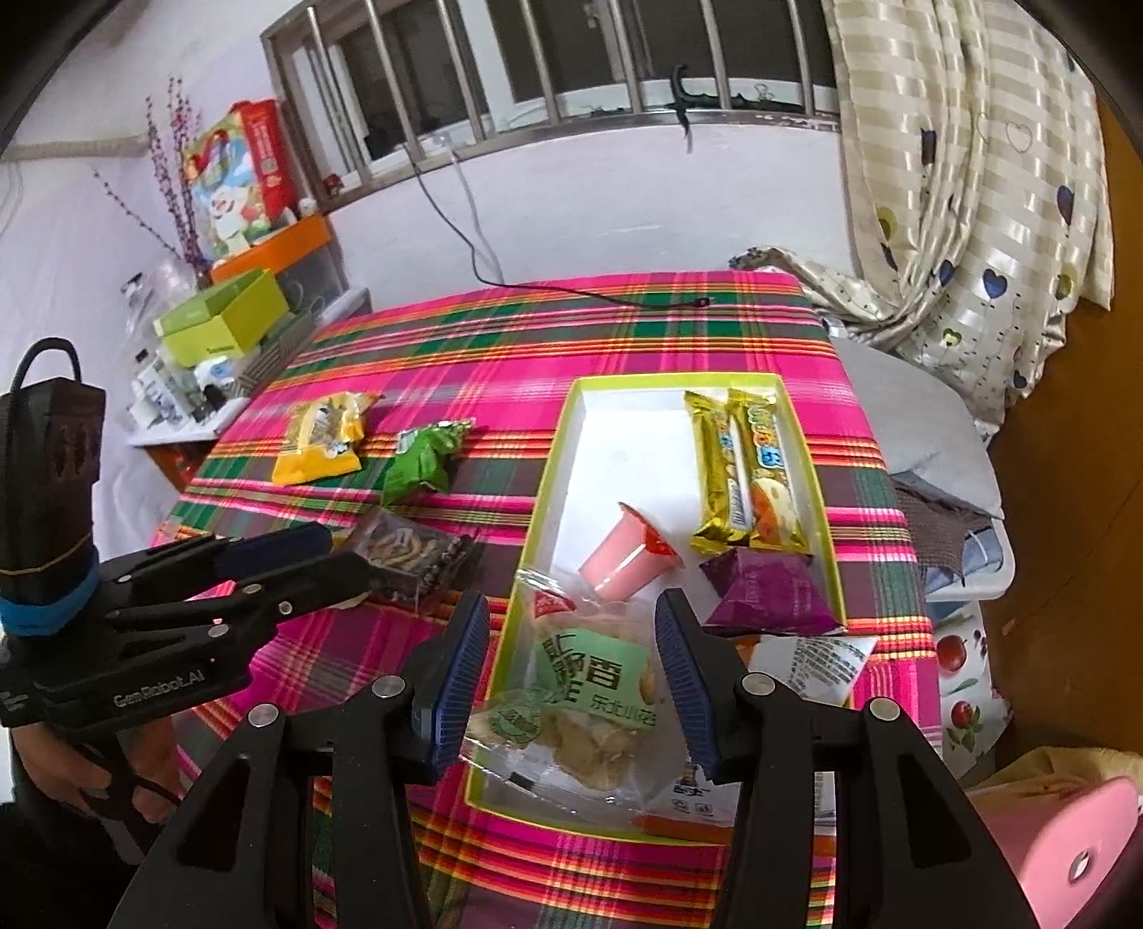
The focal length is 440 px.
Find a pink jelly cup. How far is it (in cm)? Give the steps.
Pixel: (622, 565)
Edges: (591, 587), (655, 529)
Size in pixels = sqrt((655 - 591)^2 + (587 - 529)^2) = 86 px
Physical size ≈ 4.3 cm
Distance from the camera = focal length * physical size / size in pixels = 440 * 4.3 / 86 = 22.0 cm
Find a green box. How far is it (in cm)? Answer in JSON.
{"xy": [222, 315], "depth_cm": 50.8}
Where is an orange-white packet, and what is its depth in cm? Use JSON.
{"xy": [815, 662], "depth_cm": 13.5}
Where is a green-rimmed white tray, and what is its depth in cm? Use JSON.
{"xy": [594, 444], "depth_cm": 31.2}
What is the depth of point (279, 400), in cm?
51.7
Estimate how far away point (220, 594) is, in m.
0.291
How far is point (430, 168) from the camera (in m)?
0.640
